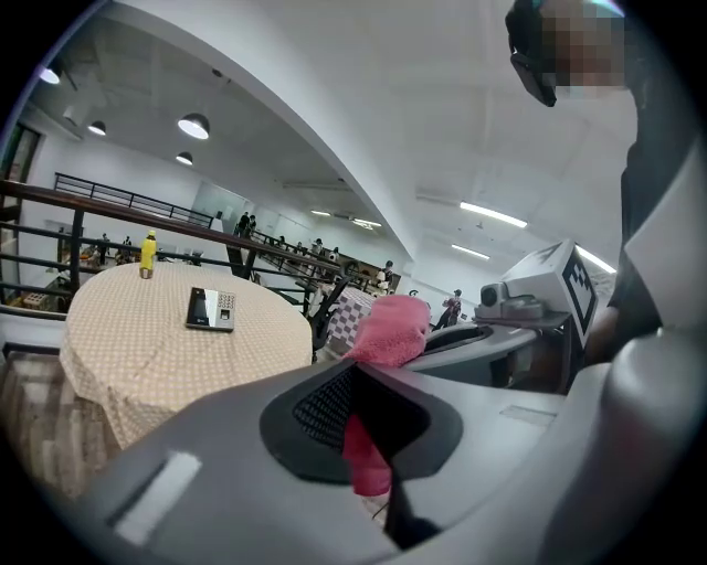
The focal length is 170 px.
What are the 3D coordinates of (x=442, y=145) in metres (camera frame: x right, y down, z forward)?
(1.616, -2.464, 2.327)

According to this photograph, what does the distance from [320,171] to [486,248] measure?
647.4 cm

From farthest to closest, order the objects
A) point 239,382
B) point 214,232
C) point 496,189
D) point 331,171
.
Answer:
point 331,171 > point 496,189 > point 214,232 > point 239,382

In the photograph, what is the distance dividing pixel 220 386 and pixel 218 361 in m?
0.093

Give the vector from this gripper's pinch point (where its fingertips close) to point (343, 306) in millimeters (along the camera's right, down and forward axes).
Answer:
(-133, 256, 1822)

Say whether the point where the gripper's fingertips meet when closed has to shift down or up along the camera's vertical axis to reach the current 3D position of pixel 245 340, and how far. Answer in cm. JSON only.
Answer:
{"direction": "down", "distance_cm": 16.5}

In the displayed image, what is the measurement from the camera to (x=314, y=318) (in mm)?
1318

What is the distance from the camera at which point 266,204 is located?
6444 mm

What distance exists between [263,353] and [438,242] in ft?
22.799

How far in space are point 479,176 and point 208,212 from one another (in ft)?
29.077

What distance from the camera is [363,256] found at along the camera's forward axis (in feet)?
21.661

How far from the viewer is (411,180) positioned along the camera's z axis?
12.157 feet

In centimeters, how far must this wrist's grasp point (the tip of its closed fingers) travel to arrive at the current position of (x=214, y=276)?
117.6

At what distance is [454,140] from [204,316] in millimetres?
3773

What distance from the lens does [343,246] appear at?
22.648 ft

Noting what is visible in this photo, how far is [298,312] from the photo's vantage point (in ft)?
3.136

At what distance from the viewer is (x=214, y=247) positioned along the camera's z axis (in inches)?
177.79

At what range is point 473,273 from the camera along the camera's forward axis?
17.888ft

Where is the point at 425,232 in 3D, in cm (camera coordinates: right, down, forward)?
(294.2, -194.9, 634.7)

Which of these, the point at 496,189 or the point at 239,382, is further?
the point at 496,189

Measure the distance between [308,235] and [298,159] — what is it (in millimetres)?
3192

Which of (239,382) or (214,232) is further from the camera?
(214,232)

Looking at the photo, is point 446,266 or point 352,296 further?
point 446,266

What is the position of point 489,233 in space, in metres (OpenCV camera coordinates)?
(4.326, -1.483, 4.330)

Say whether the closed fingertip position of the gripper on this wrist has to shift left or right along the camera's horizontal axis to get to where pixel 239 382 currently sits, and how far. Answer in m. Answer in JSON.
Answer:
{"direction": "left", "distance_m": 0.313}

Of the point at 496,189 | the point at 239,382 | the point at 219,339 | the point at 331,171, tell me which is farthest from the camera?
the point at 331,171

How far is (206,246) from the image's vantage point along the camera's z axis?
478.2 centimetres
